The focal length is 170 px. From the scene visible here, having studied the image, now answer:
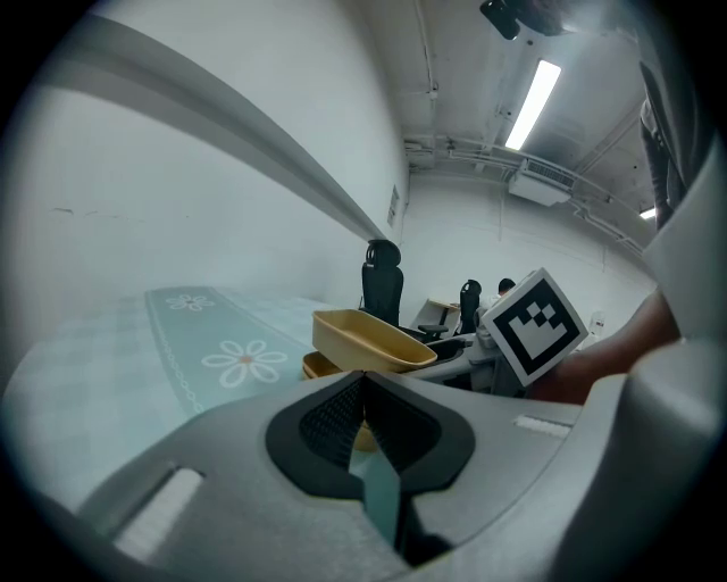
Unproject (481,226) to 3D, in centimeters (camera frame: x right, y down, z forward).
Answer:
(210.7, -110.1, 263.4)

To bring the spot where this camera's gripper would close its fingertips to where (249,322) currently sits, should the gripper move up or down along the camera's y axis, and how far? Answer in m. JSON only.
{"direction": "down", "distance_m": 0.045}

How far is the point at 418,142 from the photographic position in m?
2.197

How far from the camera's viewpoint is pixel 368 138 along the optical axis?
124.7cm

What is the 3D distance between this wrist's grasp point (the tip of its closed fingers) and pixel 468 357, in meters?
0.087

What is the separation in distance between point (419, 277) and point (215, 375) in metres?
3.062

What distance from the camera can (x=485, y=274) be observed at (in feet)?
8.560

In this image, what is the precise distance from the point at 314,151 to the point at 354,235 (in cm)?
111.4

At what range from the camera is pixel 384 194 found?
76.54 inches

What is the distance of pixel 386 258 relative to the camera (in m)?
1.065

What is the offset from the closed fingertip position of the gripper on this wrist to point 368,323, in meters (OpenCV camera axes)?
(0.001, 0.011, 0.196)

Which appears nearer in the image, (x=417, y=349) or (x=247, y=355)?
(x=417, y=349)

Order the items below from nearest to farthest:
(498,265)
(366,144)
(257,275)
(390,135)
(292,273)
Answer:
(257,275)
(292,273)
(366,144)
(390,135)
(498,265)

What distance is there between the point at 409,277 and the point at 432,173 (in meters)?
2.115

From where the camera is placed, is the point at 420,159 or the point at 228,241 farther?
the point at 420,159

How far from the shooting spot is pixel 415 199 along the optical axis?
9.955 feet

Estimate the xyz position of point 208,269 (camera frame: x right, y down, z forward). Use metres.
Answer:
(-0.668, -0.078, 0.589)

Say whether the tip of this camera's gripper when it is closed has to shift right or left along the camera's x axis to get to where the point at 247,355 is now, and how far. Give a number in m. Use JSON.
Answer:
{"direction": "left", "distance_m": 0.243}

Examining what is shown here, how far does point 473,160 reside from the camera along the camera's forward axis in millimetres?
2213

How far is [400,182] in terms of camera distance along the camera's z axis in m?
2.498

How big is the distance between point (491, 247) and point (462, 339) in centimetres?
326.6

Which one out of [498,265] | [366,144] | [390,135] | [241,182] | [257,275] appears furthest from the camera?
[498,265]

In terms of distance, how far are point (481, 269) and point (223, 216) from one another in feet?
10.986

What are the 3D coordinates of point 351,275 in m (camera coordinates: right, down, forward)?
(-0.142, -0.148, 2.020)

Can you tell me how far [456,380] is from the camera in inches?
5.16

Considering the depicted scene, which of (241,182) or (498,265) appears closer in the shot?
(241,182)

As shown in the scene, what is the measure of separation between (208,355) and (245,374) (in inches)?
3.75
